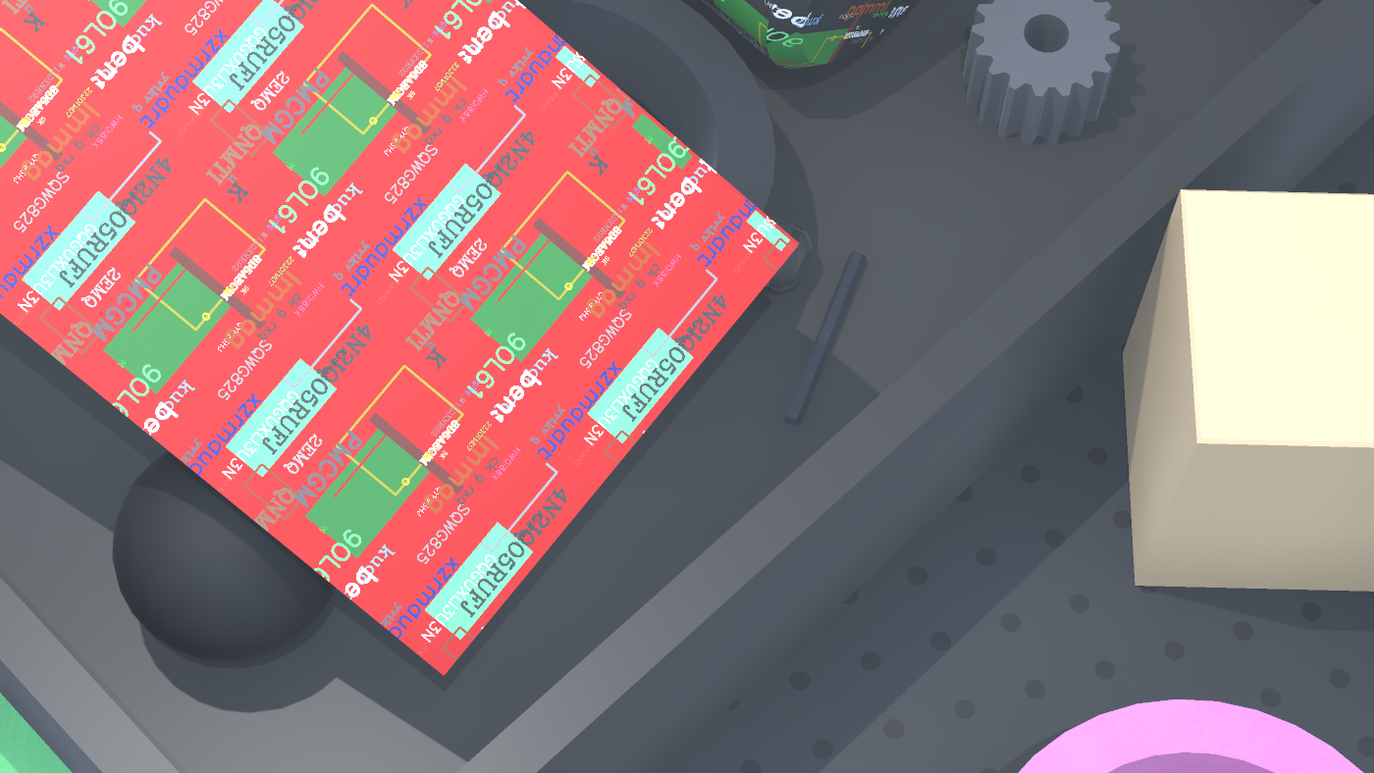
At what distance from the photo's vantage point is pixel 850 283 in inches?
26.76

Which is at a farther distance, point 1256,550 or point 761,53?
point 761,53

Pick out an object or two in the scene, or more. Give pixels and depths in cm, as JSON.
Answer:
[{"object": "ball", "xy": [209, 570], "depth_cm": 59.8}]

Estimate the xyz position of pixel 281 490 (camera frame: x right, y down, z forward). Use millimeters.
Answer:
(-87, 22, 584)

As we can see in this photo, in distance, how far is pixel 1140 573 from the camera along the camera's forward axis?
0.65 metres

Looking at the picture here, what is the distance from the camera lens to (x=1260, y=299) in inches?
23.31

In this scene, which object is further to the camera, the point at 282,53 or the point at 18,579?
the point at 18,579

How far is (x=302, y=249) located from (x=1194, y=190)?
0.644 feet

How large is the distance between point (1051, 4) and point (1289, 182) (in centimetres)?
7.6

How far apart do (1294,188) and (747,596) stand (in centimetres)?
21.0

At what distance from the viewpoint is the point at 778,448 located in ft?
2.18

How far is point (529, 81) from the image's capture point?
0.59 meters

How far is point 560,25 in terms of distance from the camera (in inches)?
26.48

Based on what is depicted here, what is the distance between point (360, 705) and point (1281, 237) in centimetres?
23.5

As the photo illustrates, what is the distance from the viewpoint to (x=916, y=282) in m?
0.69

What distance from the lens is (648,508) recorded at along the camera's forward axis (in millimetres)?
657

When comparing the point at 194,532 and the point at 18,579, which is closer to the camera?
the point at 194,532

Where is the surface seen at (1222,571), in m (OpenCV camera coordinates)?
(0.126, 0.044, 0.643)
